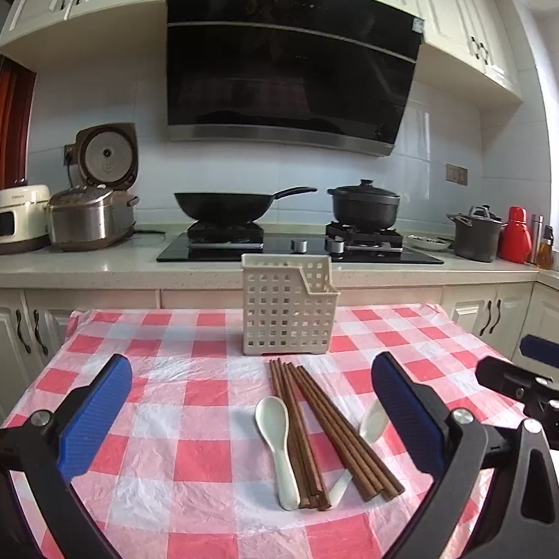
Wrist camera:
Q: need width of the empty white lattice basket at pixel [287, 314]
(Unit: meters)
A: Maybe 0.144m.
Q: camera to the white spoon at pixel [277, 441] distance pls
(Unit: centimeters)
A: It's about 26.6cm away.
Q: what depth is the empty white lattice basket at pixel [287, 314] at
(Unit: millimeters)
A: Its depth is about 435mm.
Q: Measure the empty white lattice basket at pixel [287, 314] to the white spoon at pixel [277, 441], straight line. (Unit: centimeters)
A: Straight line: 20.5cm.
